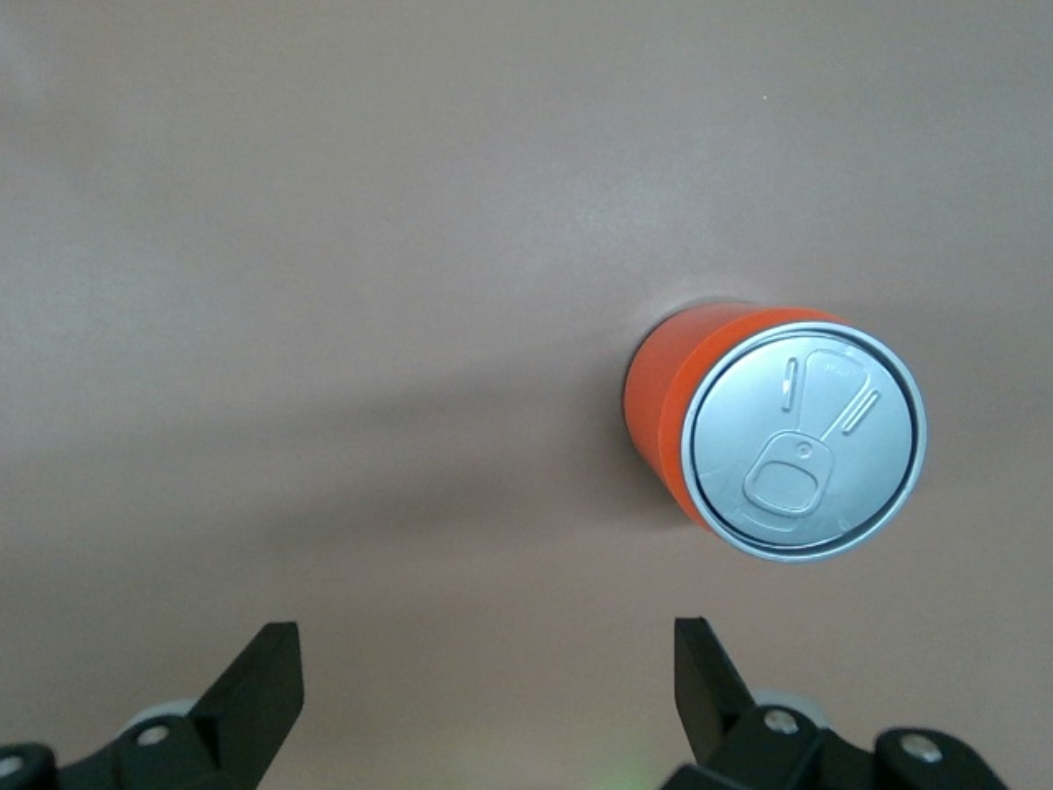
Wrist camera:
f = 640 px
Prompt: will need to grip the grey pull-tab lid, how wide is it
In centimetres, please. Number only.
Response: 16.5

